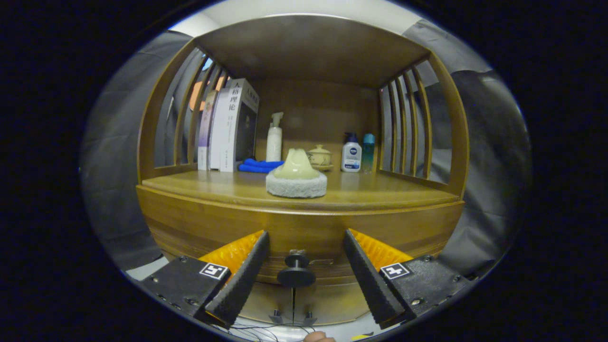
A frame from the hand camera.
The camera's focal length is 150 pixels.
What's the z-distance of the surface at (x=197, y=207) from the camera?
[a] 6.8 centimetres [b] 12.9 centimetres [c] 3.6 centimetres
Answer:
[b]
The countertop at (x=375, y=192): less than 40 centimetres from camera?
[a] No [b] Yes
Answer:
[b]
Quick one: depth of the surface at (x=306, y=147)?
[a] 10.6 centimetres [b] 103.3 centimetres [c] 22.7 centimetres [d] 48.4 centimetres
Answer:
[d]
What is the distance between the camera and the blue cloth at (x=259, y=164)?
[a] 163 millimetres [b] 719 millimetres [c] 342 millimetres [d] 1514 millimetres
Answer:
[c]
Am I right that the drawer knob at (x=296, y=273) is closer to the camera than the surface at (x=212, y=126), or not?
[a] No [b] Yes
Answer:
[b]
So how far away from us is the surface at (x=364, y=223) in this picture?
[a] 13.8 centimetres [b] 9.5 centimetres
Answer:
[a]
